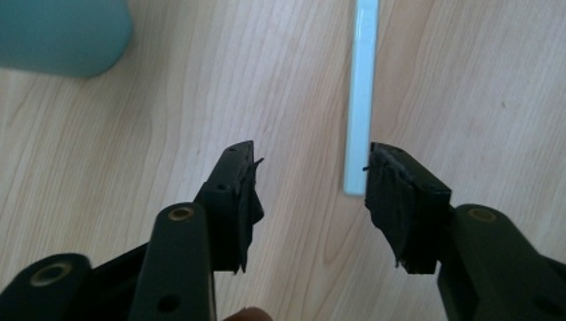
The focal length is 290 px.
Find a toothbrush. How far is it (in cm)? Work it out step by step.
Position in the image: (361, 94)
Opposite edges: (348, 97), (371, 98)
Size in the image = sqrt((371 - 348)^2 + (98 - 97)^2) = 23 px
Real size: about 1.3 cm
Distance from the camera = focal length * real size / size in the image = 290 * 1.3 / 23 = 16.4 cm
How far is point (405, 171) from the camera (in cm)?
8.2
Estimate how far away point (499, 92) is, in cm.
15.7
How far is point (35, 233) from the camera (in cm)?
19.7
